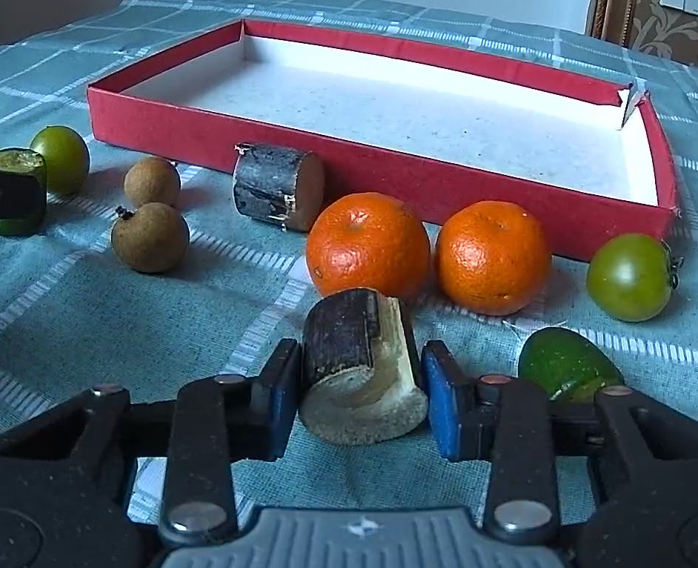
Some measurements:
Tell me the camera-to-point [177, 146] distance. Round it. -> 0.28 meters
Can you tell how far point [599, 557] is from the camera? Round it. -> 0.05 meters
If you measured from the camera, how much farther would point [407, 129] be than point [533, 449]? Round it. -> 0.26 meters
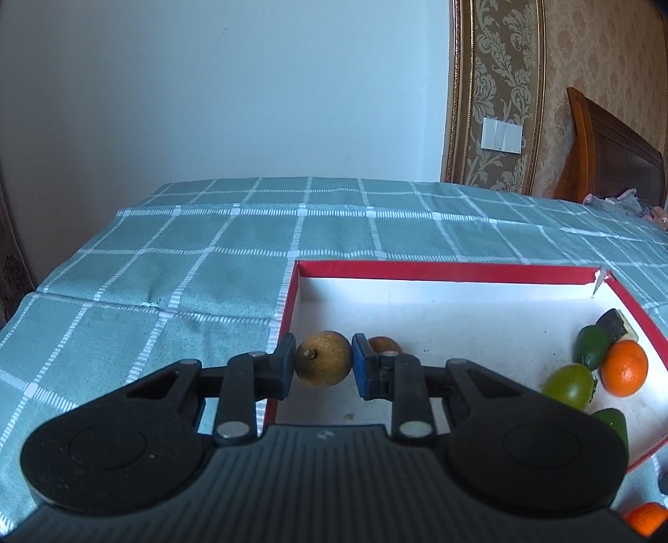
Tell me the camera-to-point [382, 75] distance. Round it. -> 0.66 meters
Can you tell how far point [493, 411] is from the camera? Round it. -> 0.06 meters
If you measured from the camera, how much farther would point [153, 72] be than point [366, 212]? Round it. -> 0.12 meters
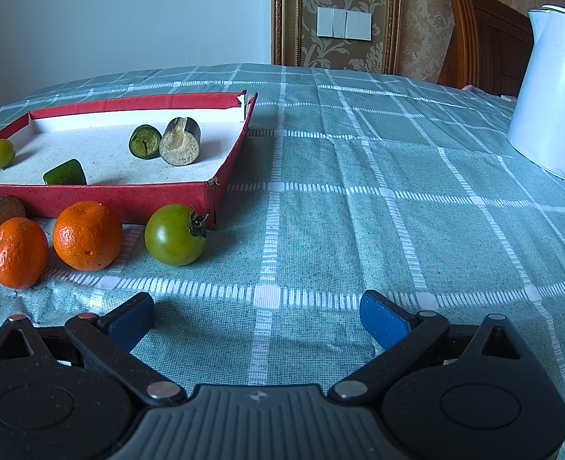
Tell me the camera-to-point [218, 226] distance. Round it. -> 0.20 meters
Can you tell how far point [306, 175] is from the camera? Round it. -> 0.26 meters
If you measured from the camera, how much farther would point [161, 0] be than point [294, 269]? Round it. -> 0.49 meters
